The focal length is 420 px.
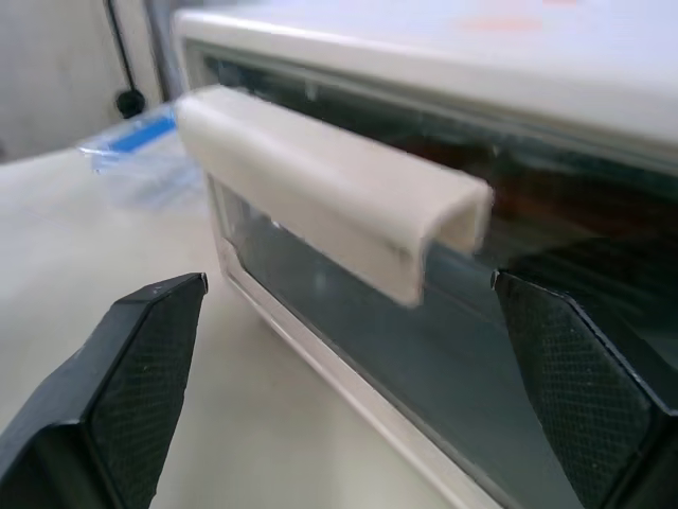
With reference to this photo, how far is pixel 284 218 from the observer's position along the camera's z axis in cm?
12.9

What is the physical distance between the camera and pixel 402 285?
9.4 cm

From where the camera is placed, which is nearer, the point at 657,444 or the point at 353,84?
the point at 657,444

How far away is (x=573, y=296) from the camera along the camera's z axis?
0.242ft

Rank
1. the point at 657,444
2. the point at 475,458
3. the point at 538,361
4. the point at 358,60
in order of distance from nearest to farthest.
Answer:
the point at 657,444, the point at 538,361, the point at 358,60, the point at 475,458

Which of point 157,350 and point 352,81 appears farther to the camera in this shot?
point 352,81

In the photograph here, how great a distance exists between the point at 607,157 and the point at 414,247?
1.72 inches

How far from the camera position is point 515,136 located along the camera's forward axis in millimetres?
99

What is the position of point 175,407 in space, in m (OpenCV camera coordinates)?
(-0.032, 0.031, 0.084)

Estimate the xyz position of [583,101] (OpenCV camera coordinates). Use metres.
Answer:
(0.048, -0.030, 0.080)

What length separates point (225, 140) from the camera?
0.463ft

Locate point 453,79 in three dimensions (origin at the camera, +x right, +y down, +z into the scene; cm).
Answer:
(2.9, -4.1, 9.8)

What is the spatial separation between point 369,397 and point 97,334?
14.9 centimetres

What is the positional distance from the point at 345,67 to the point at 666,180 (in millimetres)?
88

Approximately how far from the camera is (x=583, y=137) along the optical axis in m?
0.08

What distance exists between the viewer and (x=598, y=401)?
66 mm

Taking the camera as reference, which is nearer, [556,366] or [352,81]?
[556,366]

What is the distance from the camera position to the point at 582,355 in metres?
0.07

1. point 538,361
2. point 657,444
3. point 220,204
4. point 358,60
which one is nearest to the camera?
point 657,444

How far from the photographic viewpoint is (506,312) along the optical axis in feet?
0.32

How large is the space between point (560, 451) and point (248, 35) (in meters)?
0.17

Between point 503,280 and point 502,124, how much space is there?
3.6 cm

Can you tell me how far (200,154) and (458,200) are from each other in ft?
0.36
